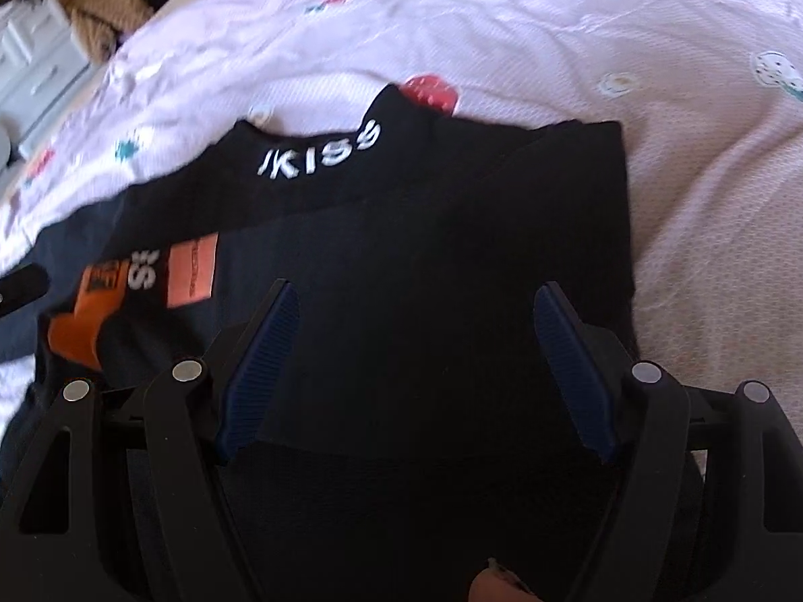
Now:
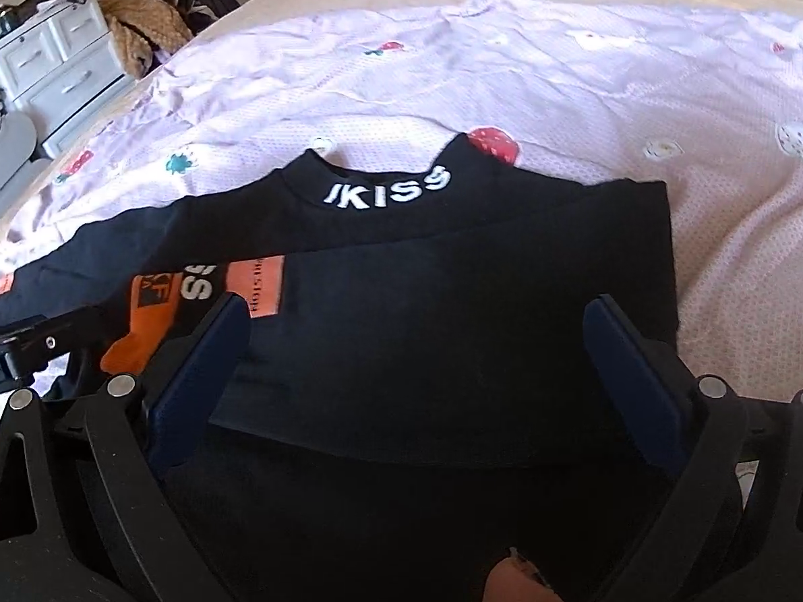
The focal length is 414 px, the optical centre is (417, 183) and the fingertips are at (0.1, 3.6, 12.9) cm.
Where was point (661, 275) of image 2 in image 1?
[616, 230]
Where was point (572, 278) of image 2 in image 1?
[518, 236]
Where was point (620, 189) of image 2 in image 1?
[567, 132]
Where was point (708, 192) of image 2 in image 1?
[673, 130]
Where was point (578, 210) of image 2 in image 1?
[522, 159]
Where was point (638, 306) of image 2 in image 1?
[592, 267]
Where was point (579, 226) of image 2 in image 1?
[524, 177]
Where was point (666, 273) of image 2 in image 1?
[621, 227]
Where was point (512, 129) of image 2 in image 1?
[453, 73]
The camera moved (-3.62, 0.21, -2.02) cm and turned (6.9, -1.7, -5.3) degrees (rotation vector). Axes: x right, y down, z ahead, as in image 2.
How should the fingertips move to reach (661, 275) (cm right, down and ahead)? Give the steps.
In image 1: (616, 230)
Lens distortion: too large to triangulate
Depth ≈ 18.3 cm
Right of the camera ≈ 12.6 cm
Down from the camera ≈ 4.7 cm
Offset = (right, down, depth) − fingertips = (12.6, 4.7, 18.3) − (0.1, 3.6, 12.9) = (12.5, 1.1, 5.4) cm
Would closing now pinch that exact spot? no
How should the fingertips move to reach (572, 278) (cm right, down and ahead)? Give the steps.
In image 1: (518, 236)
Lens distortion: too large to triangulate
Depth ≈ 20.3 cm
Right of the camera ≈ 8.2 cm
Down from the camera ≈ 5.0 cm
Offset = (right, down, depth) − fingertips = (8.2, 5.0, 20.3) − (0.1, 3.6, 12.9) = (8.1, 1.4, 7.4) cm
Would closing now pinch that exact spot? no
